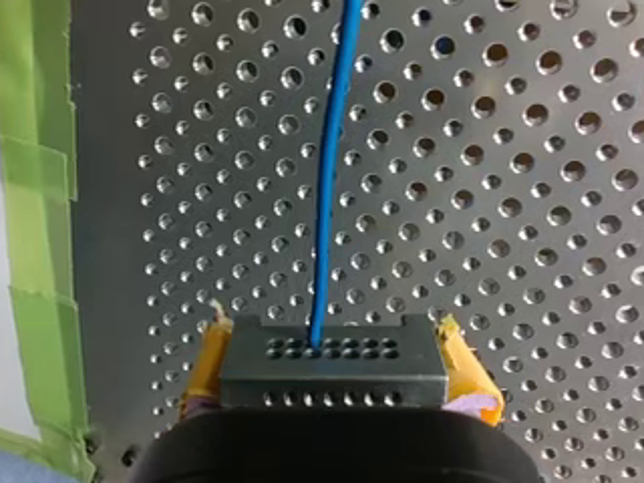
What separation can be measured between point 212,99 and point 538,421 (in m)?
0.224

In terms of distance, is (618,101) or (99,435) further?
(99,435)

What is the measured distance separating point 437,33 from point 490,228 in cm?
8.6

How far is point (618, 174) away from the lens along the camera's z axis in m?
0.249

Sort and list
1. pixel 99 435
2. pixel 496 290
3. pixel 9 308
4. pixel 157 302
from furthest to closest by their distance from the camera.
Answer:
pixel 99 435 > pixel 9 308 > pixel 157 302 > pixel 496 290

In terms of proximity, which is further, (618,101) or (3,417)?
(3,417)

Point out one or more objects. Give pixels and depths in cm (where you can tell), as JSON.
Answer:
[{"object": "blue cable", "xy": [329, 172]}, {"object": "dark grey connector", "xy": [333, 381], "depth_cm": 10.8}]

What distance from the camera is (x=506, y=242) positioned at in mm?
268

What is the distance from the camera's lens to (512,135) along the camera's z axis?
0.815ft

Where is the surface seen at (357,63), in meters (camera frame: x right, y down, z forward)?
(0.014, -0.073, 0.250)

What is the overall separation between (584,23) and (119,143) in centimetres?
20.7

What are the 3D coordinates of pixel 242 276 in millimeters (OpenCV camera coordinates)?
(-41, 18, 311)

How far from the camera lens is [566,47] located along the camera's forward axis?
9.02 inches

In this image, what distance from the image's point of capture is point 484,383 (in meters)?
0.117

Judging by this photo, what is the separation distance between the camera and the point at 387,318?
11.82 inches

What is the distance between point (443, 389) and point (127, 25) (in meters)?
0.225

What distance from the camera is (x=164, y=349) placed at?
13.61 inches

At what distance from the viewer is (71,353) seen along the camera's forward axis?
36.5 cm
